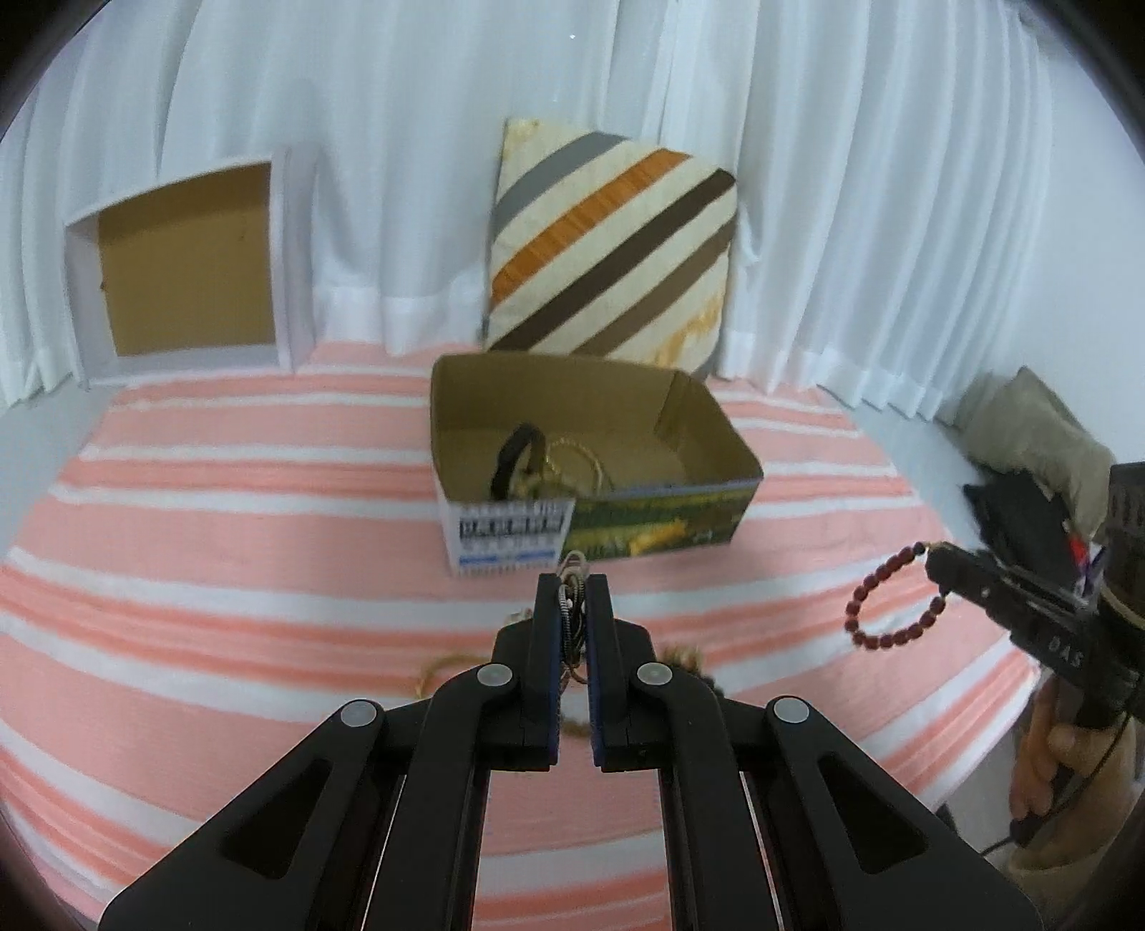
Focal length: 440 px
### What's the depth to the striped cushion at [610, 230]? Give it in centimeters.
53.6

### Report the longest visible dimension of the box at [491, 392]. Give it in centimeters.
30.6

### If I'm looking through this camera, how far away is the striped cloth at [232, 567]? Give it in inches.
10.9

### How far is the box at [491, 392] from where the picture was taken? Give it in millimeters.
441

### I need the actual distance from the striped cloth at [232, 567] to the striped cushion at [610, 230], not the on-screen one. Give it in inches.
22.9

